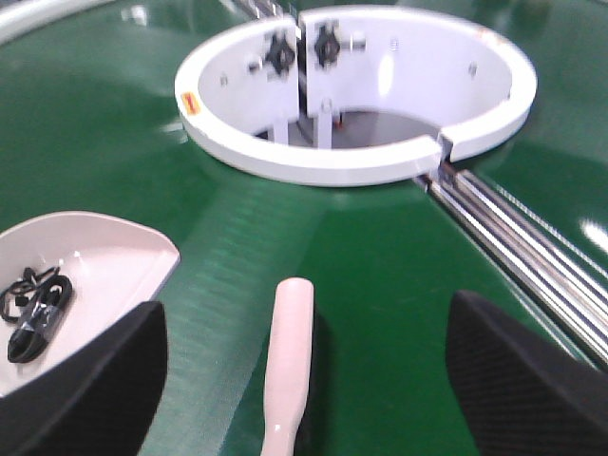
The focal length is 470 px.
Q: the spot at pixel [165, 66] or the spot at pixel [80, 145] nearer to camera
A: the spot at pixel [80, 145]
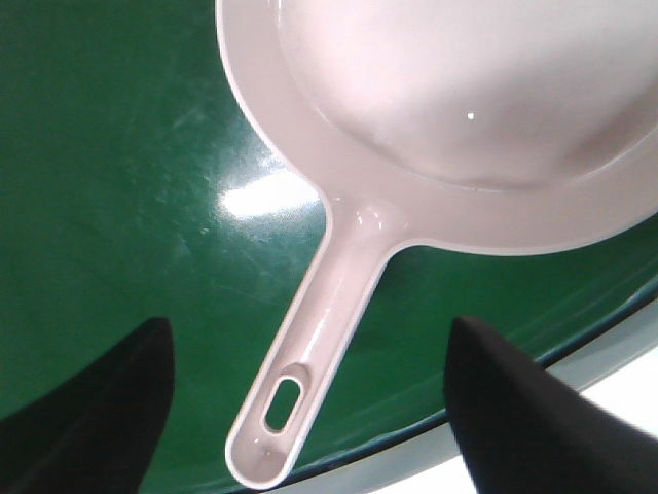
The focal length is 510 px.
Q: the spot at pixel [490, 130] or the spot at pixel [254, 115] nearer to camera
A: the spot at pixel [254, 115]
